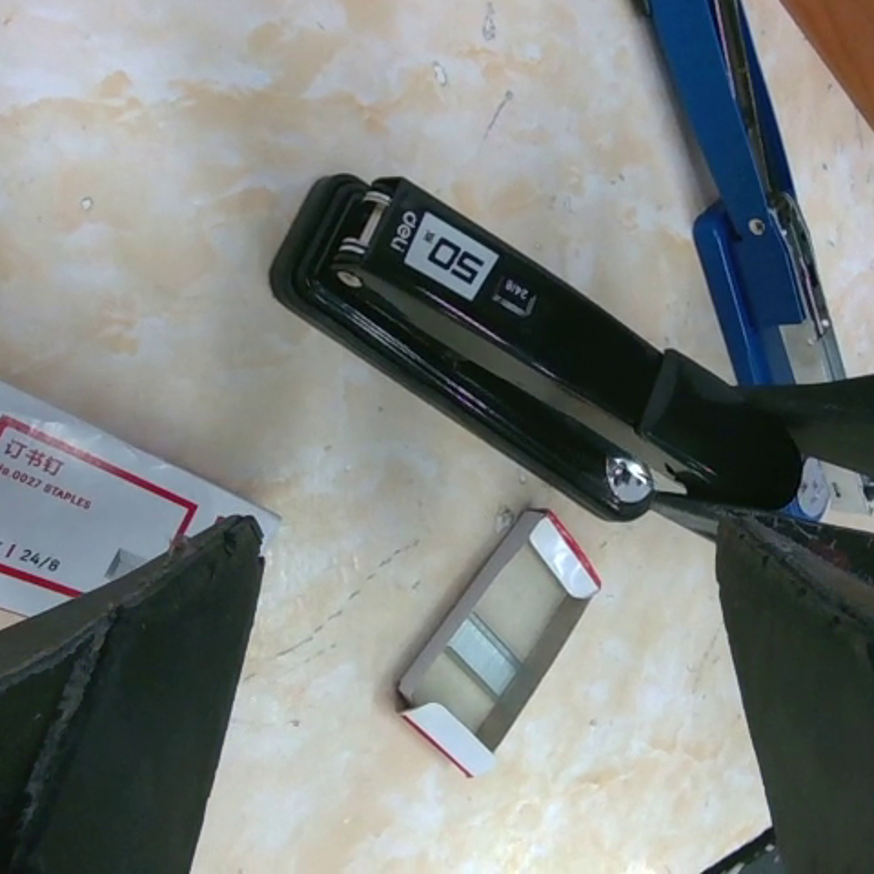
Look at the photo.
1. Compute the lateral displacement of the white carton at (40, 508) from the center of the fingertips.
left by 8.5 cm
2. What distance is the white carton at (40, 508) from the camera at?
roughly 14.9 cm
